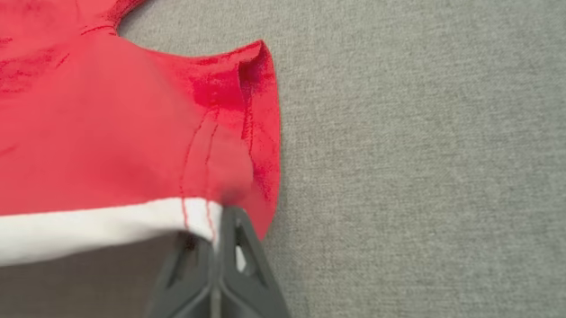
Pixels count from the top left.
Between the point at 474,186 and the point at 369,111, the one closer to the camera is the point at 474,186.
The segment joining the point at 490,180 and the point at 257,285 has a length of 10.5 centimeters.
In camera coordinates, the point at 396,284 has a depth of 14.1 centimeters.
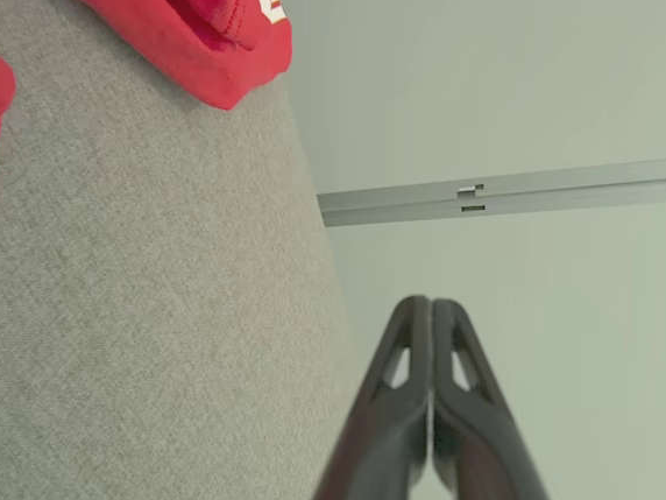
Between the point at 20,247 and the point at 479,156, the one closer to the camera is the point at 20,247.
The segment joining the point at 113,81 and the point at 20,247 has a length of 6.5 centimeters.
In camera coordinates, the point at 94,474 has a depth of 17.9 centimeters.
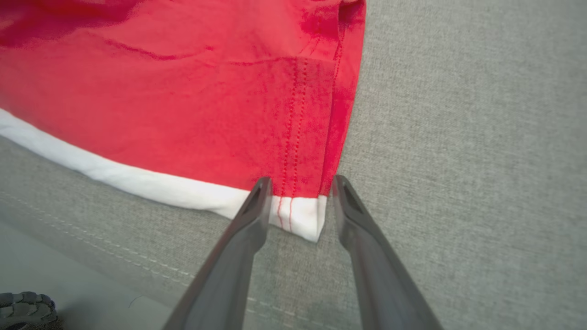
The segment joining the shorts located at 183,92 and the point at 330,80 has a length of 8.8 centimeters.
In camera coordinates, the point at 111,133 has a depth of 13.3 centimeters.
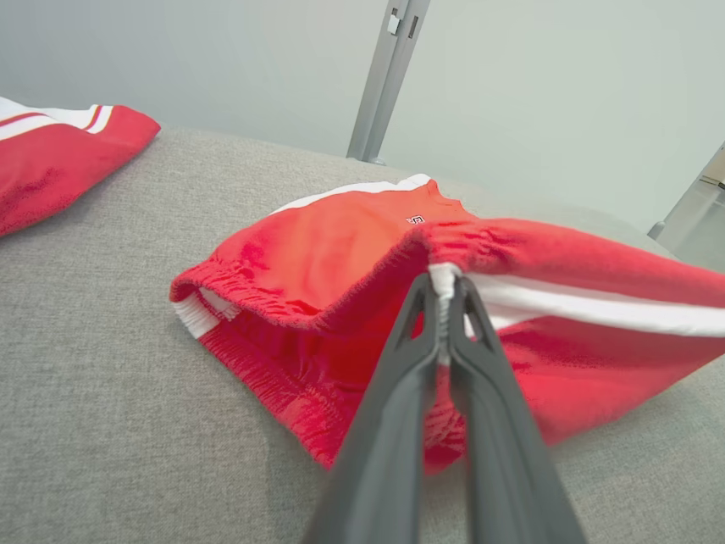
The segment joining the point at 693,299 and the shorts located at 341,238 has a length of 19.6 centimeters.
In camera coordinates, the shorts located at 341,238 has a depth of 27.5 centimeters.
